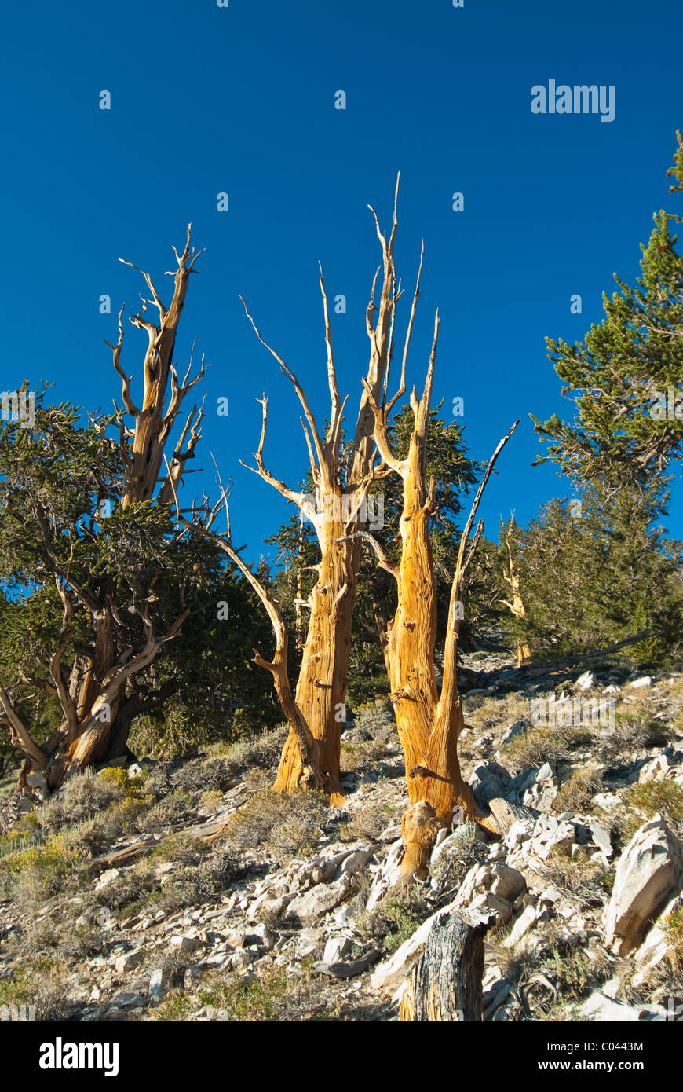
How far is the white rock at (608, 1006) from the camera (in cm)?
304.9
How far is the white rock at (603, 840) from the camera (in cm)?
457.0
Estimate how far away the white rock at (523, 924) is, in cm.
391.6
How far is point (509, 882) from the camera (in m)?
4.33
